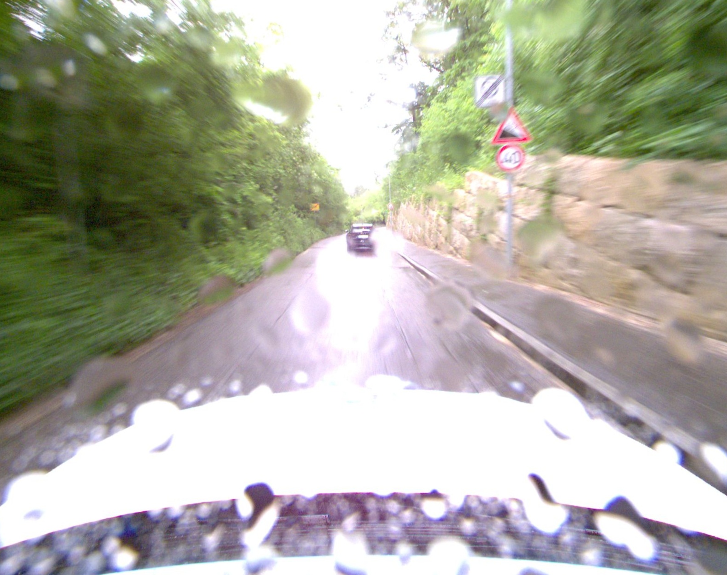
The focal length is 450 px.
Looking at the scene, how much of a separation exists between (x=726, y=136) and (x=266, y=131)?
1393 centimetres

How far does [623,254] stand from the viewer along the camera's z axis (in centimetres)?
619

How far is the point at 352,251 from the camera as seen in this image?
79.5ft

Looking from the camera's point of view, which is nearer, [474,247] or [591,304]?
[591,304]

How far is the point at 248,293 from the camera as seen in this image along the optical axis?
9861 mm

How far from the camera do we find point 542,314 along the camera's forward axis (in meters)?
6.32

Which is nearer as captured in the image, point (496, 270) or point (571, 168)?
point (571, 168)

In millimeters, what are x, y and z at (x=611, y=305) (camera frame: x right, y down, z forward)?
(3486, 211, 6489)

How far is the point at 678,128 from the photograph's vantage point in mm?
5131

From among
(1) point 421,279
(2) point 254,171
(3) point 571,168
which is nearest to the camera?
(3) point 571,168

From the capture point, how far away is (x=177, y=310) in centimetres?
736

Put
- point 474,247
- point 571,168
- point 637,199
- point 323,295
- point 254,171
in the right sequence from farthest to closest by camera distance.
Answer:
point 254,171 > point 474,247 > point 323,295 > point 571,168 > point 637,199

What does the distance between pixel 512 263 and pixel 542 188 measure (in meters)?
1.91

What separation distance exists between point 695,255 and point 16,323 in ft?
22.1

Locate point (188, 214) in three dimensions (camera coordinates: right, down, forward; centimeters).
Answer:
(-438, -181, 1094)

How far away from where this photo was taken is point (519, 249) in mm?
9840

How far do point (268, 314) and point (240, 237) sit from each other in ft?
22.9

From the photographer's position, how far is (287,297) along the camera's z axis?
30.5 feet

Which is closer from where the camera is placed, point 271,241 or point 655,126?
point 655,126

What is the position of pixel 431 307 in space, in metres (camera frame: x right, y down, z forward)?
(1.22, 0.32, 8.26)

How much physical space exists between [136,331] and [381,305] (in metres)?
4.36

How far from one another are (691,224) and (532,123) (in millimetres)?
6256

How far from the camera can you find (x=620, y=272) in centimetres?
631
